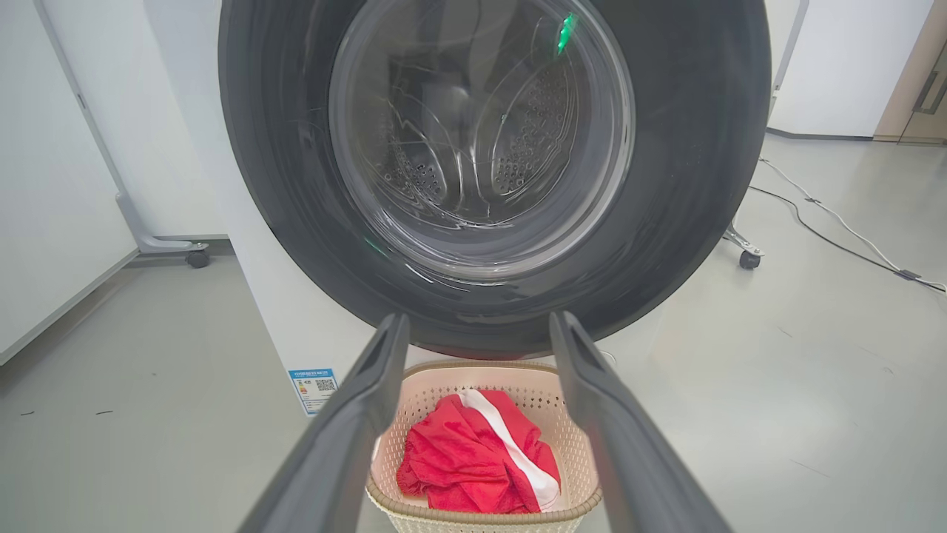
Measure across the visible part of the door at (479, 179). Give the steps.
Actual size ≈ 48.3 cm
Endpoints: (243, 179), (750, 179)
Size in pixels = 750 - 243 = 507 px
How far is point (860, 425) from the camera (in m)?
0.608
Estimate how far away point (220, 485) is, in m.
0.531
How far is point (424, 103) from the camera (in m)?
0.421
